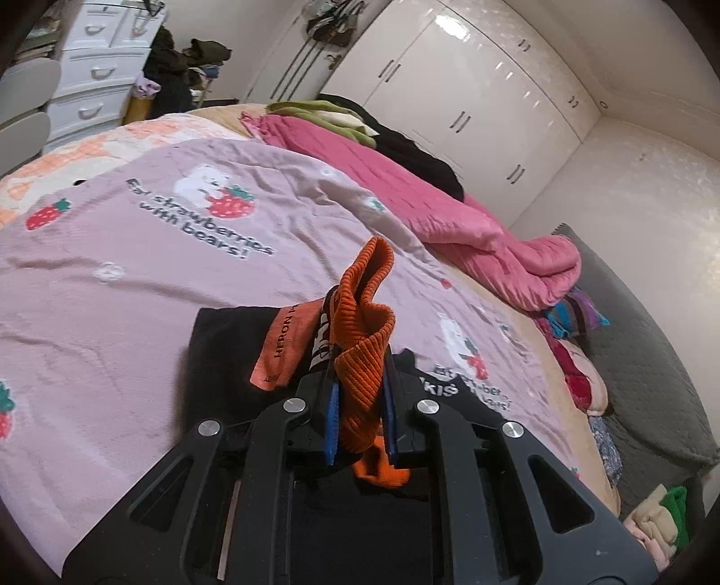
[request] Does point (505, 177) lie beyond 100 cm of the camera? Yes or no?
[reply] yes
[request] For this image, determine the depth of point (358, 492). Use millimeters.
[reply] 219 mm
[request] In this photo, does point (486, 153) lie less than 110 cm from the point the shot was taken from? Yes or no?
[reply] no
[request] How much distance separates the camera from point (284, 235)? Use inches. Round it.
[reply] 17 in
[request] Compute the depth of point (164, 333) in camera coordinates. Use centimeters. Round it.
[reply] 22 cm
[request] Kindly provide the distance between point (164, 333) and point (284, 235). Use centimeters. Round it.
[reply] 27 cm
